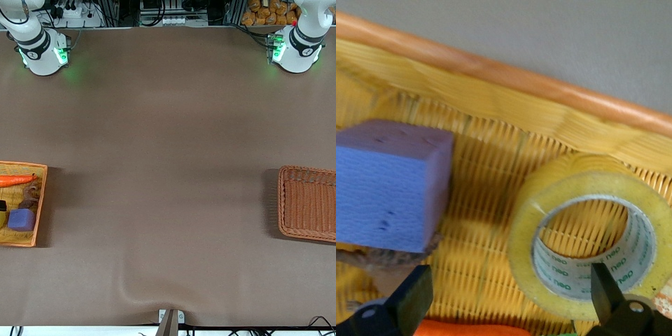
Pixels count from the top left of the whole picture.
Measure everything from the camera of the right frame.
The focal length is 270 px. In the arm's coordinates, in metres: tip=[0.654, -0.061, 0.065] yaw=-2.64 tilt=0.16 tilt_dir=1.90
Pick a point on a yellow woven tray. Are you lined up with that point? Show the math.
Yellow woven tray: at (515, 105)
Spot straight below the gripper: (513, 257)
Error right in the image ~ 0.005 m
Error up in the image ~ 0.096 m
Image right, in the arm's axes = (cos(yaw), sin(yaw)) = (cos(-2.64), sin(-2.64)) = (-0.877, -0.481)
Image up, in the arm's axes = (-sin(yaw), cos(yaw)) = (0.481, -0.877)
Move = error right * image right + error up * image up = 0.005 * (-0.877, -0.481) + 0.096 * (0.481, -0.877) = (0.042, -0.087) m
New position = tip + move = (0.654, -0.061) + (0.042, -0.087) = (0.696, -0.148) m
Distance to move = sqrt(0.042**2 + (-0.087)**2) = 0.097 m
Lined up (within 0.02 m)? 0.097 >= 0.02, so no
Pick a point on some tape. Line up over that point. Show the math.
Tape: at (595, 238)
Spot straight below the gripper: (513, 257)
Error right in the image ~ 0.063 m
Error up in the image ~ -0.012 m (measured parallel to the ground, though from here the point appears above the landing spot)
Image right, in the arm's axes = (cos(yaw), sin(yaw)) = (cos(-2.64), sin(-2.64)) = (-0.877, -0.481)
Image up, in the arm's axes = (-sin(yaw), cos(yaw)) = (0.481, -0.877)
Move = error right * image right + error up * image up = 0.063 * (-0.877, -0.481) + (-0.012) * (0.481, -0.877) = (-0.061, -0.020) m
New position = tip + move = (0.654, -0.061) + (-0.061, -0.020) = (0.593, -0.081) m
Distance to move = sqrt((-0.061)**2 + (-0.020)**2) = 0.064 m
Lined up to begin with (within 0.02 m)? 0.064 >= 0.02, so no
